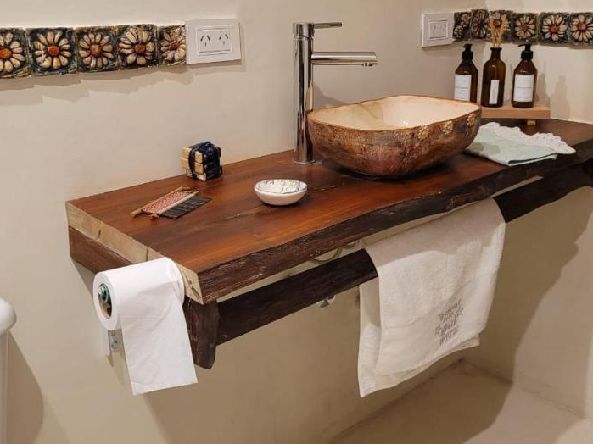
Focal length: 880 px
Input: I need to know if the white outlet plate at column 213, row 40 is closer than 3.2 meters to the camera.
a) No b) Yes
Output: b
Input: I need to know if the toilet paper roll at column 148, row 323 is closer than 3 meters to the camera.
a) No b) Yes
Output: b
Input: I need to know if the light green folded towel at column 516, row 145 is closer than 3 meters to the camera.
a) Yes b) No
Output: a
